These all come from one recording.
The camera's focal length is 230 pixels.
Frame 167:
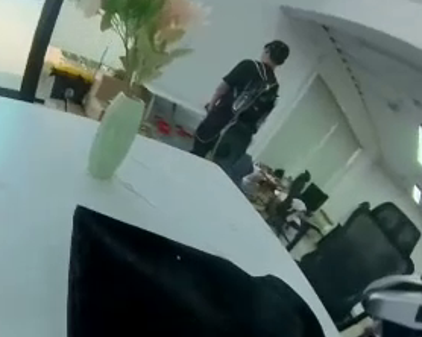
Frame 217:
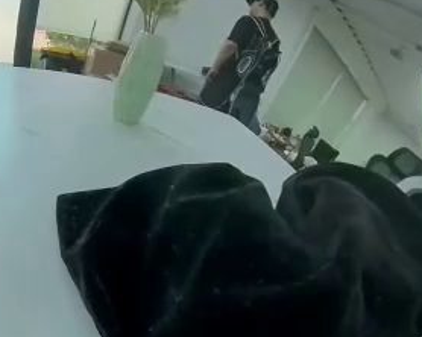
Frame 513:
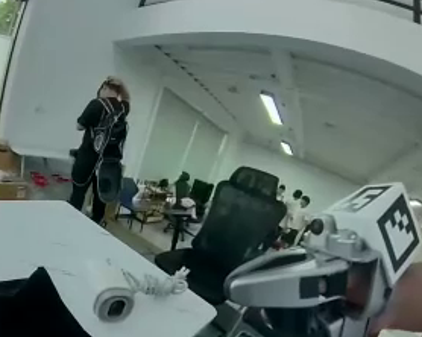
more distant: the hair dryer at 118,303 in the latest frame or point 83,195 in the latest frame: Point 83,195 in the latest frame.
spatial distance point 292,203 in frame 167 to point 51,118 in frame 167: 3.8 meters.
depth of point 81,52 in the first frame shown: 2.2 meters.
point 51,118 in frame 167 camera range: 0.4 meters.
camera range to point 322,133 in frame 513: 4.5 meters.
